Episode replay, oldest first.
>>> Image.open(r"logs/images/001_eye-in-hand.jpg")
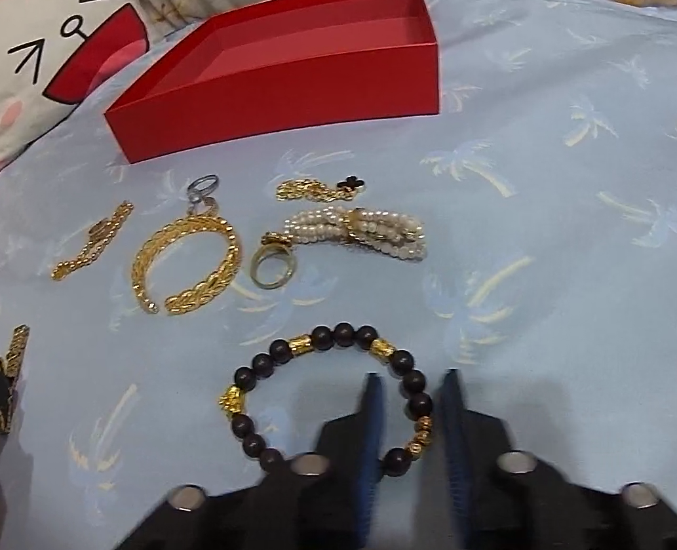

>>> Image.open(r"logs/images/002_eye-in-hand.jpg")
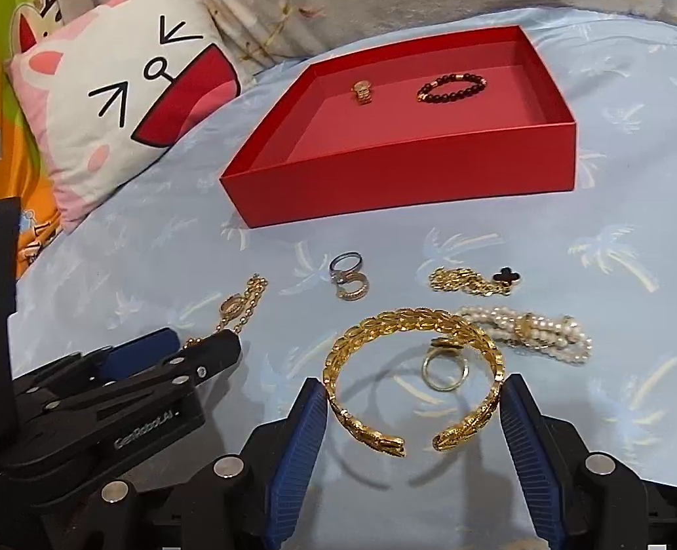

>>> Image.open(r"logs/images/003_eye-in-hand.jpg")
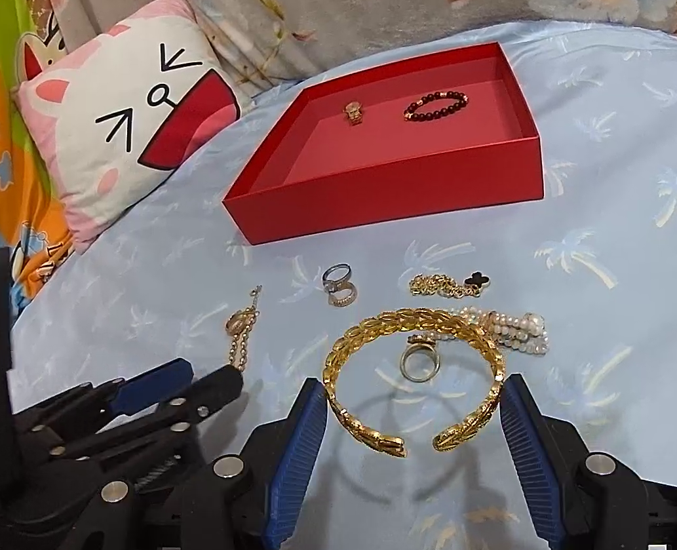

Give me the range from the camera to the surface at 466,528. 13.4 cm.
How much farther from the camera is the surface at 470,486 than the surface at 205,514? 8.1 cm.
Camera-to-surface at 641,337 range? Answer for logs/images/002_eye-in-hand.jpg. 14.3 cm.
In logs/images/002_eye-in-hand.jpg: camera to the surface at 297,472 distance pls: 8.9 cm.
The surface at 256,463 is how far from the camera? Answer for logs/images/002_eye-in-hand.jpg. 8.4 cm.
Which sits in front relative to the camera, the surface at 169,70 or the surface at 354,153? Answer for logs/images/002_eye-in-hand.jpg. The surface at 354,153.
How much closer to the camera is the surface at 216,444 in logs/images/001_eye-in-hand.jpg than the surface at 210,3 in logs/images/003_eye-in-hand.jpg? 44.0 cm.
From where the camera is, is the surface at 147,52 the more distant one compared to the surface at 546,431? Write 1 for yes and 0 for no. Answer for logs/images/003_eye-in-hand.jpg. 1
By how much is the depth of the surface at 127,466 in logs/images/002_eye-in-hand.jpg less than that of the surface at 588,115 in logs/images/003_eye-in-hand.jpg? 18.2 cm.
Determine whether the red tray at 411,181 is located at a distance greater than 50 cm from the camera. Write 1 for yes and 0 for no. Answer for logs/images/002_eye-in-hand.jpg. 0
